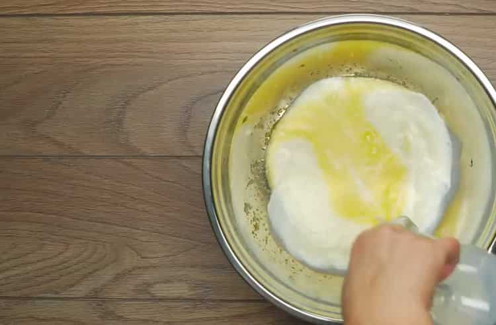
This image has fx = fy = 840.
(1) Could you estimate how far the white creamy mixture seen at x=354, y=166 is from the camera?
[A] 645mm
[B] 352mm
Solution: A
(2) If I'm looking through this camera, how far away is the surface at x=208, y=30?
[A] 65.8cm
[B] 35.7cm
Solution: A
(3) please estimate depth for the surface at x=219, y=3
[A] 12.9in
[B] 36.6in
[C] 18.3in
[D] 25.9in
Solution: D
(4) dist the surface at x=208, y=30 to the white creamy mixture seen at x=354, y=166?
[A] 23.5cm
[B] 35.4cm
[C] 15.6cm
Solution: C
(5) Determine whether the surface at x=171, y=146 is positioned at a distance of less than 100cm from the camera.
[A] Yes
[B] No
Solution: A
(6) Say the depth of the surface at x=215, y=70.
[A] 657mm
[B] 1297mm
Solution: A
